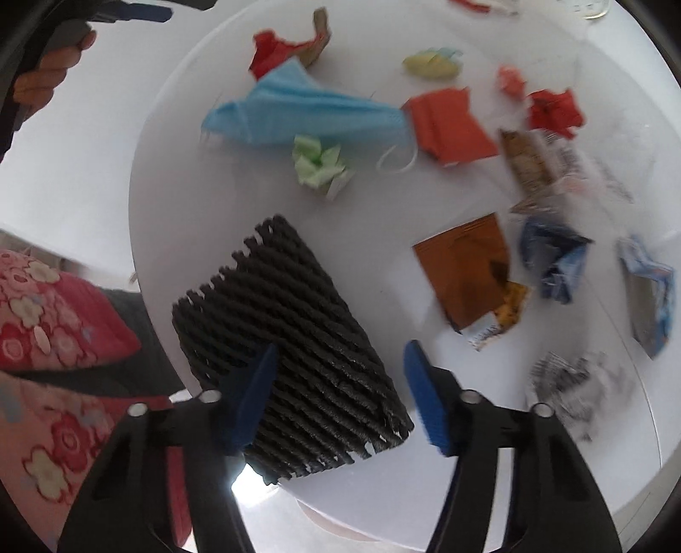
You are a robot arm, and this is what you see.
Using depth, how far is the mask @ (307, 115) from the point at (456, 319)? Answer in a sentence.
Going straight from the mask @ (307, 115) to the point at (456, 319) covers 5.4 inches.
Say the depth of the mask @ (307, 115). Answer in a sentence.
From where the picture was taken, the mask @ (307, 115) is about 5.0 inches away.
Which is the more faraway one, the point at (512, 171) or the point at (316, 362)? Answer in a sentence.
For the point at (512, 171) versus the point at (316, 362), the deeper object is the point at (512, 171).
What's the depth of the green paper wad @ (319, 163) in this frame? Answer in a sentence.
The distance between the lens and the green paper wad @ (319, 163) is 5.2 inches.
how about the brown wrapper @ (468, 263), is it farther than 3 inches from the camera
Yes.
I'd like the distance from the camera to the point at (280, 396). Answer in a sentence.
From the lens, the point at (280, 396) is about 4.6 inches away.
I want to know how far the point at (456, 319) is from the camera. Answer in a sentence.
Along the camera's viewing axis, the point at (456, 319) is 4.8 inches out.
